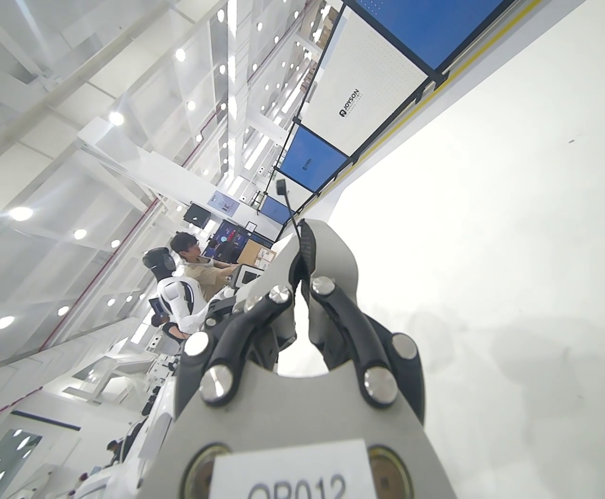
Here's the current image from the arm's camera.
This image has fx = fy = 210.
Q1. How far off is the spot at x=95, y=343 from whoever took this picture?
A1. 4388 millimetres.

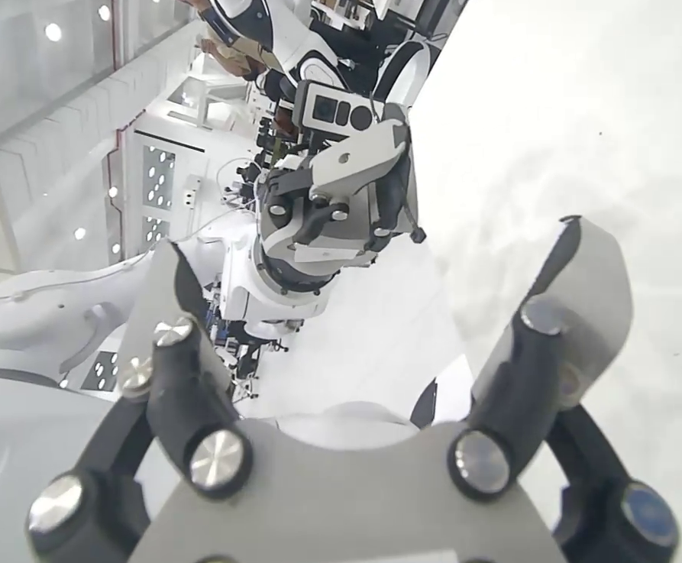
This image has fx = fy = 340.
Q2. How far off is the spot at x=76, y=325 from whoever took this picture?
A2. 492 millimetres.

